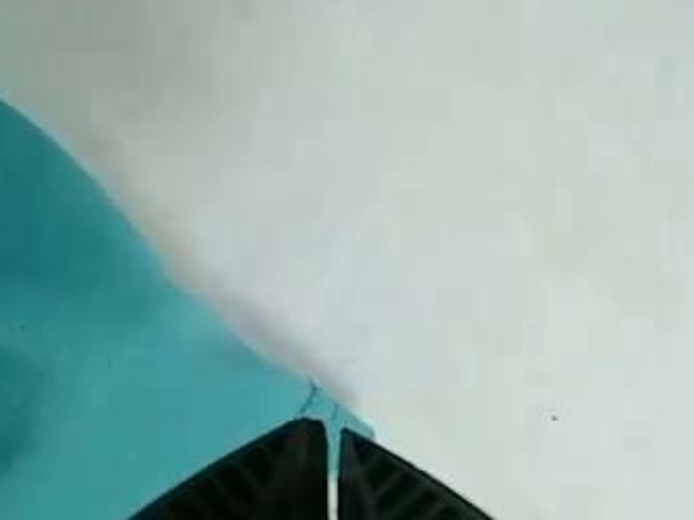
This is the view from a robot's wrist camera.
Between point (146, 448) and point (653, 402), the lens is nearest to point (146, 448).
The camera sees point (601, 15) at a depth of 23.2 cm.
Measured from the camera, point (114, 280) is 19.3 cm away.
The depth of point (458, 195) is 22.1 cm.
